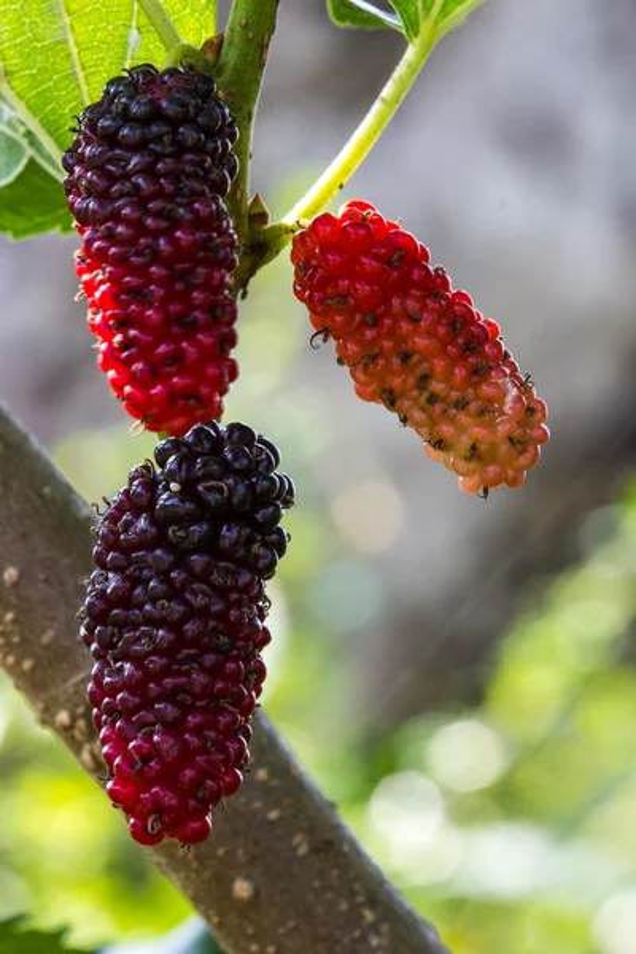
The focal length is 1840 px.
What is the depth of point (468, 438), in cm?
13.5
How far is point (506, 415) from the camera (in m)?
0.14
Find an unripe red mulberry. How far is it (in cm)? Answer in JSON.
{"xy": [185, 624], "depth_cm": 12.5}
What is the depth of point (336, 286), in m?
0.13
